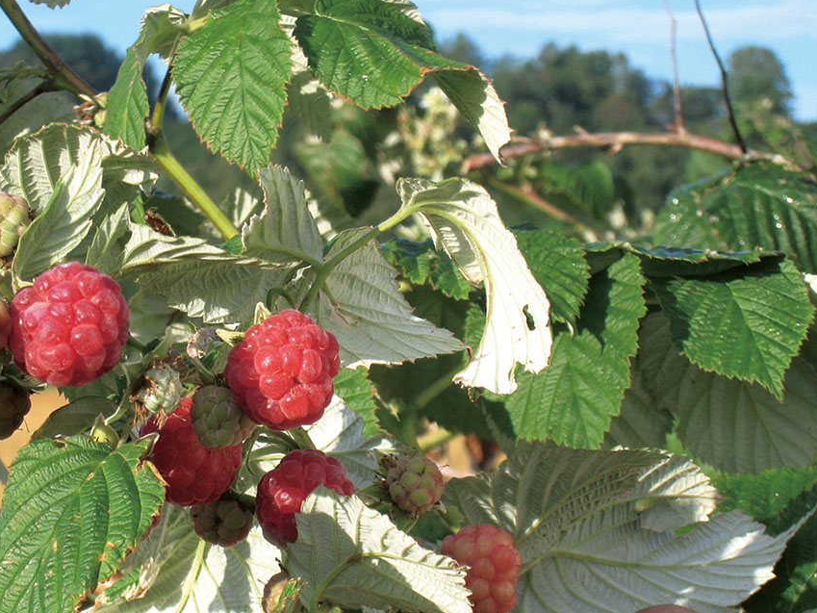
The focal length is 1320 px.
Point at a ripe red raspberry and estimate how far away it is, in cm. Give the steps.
Pixel: (68, 325)
Edges: (32, 376), (106, 274)
Span in pixels = √((106 - 32)² + (376 - 274)²) = 126 px
Real span ≈ 2.0 cm
Distance from the camera = focal length × real span / span in pixels = 1320 × 2.0 / 126 = 21.0 cm
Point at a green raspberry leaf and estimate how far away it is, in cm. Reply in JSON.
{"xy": [57, 544], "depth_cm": 20.6}
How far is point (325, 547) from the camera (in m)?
0.227
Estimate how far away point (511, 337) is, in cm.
25.2
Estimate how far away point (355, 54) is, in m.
0.266
